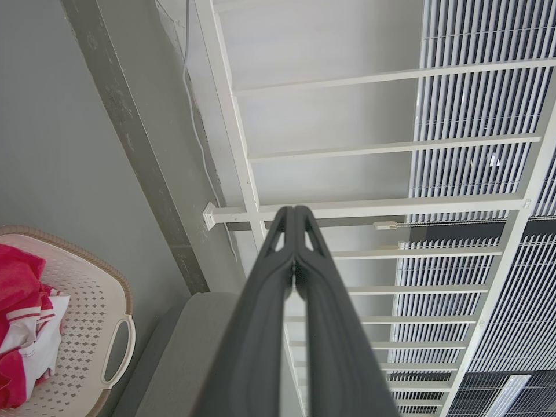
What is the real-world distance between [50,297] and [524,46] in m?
1.089

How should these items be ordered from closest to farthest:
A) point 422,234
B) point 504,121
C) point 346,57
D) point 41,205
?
1. point 41,205
2. point 504,121
3. point 346,57
4. point 422,234

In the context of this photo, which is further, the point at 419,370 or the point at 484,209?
the point at 419,370

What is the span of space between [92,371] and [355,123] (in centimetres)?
94.3

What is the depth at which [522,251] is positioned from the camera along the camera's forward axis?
0.984 metres

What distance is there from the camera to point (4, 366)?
36.2 cm

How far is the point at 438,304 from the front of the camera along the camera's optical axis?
1138 millimetres

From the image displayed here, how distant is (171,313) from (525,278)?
4.129 feet

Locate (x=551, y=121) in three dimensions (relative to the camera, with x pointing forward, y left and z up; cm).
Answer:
(65.8, -67.9, 21.6)

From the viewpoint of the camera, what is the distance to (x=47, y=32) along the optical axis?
48.7 centimetres

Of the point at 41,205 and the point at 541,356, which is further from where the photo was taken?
the point at 541,356

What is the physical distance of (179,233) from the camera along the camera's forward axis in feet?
2.685

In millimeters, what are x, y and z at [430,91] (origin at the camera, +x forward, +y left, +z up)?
(715, -397, 305)

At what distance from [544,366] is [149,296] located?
182.6 centimetres

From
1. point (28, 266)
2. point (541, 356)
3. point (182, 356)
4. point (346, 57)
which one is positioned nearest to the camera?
point (28, 266)

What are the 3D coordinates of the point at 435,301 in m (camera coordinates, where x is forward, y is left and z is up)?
(1.129, -0.634, -0.374)

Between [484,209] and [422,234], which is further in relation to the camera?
[422,234]

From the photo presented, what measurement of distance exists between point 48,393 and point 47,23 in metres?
0.620

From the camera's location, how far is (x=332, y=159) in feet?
3.408

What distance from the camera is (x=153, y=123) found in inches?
26.99

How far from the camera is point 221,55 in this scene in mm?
660

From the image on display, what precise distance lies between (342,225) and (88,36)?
3.096 ft

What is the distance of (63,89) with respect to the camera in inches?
20.62
